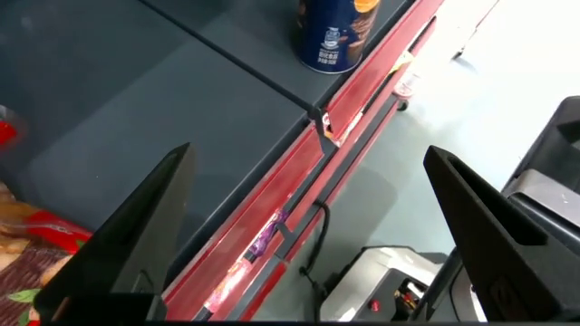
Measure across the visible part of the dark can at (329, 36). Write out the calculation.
Real size ≈ 5.9 cm
Edges: (300, 36), (368, 36)
Apparent size = 368 − 300 = 68 px
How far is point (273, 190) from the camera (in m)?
0.242
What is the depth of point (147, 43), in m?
0.280
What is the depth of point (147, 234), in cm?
8.3
